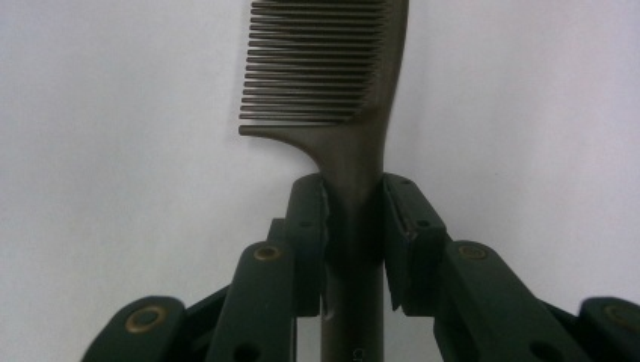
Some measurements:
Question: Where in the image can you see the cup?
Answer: The camera can't see the cup from here.

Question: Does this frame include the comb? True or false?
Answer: true

